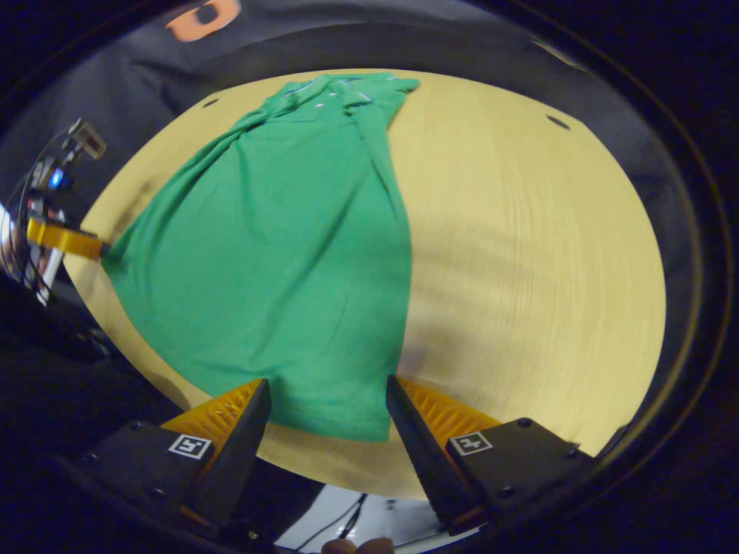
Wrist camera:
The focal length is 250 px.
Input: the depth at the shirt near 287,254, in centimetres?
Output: 17.9 cm
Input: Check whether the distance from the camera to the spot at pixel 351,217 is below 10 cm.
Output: no
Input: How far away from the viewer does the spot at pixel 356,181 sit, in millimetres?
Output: 198 mm
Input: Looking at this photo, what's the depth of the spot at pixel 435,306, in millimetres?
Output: 158 mm
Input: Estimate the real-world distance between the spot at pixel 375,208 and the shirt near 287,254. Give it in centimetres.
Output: 7.9 cm
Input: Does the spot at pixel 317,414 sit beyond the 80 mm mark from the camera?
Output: yes
